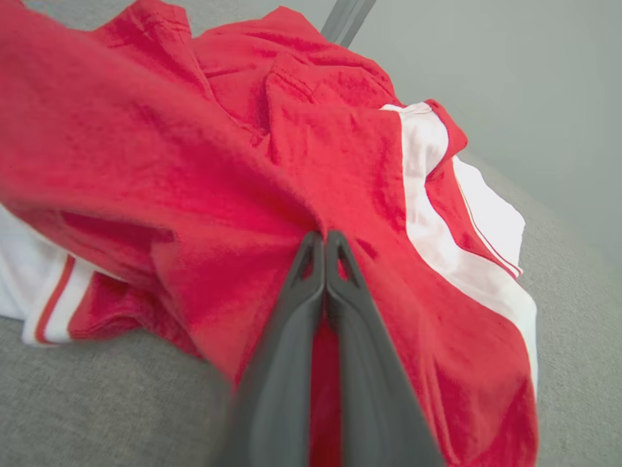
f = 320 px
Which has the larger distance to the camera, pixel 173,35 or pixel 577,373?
pixel 577,373

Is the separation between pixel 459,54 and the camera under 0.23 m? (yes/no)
No.

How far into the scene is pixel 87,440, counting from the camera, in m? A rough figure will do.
0.10

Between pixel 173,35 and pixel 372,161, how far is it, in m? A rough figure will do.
0.13

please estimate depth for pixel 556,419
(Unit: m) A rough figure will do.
0.20

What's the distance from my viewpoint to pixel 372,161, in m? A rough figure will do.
0.19

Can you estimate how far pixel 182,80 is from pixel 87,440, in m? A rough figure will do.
0.17

